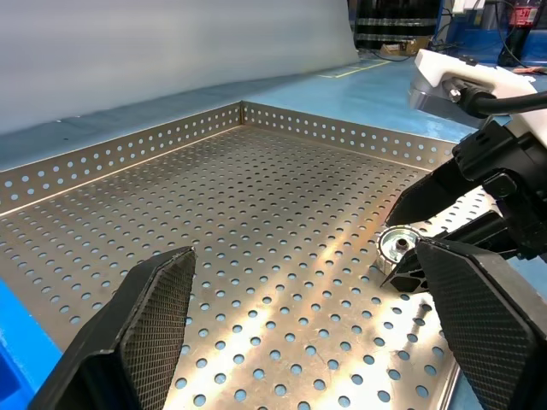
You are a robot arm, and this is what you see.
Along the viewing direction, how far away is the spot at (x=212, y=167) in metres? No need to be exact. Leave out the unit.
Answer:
0.43
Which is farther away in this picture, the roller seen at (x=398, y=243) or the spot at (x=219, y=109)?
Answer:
spot at (x=219, y=109)
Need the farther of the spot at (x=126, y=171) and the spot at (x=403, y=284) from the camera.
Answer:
spot at (x=126, y=171)
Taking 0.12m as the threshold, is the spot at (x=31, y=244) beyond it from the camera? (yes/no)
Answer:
yes
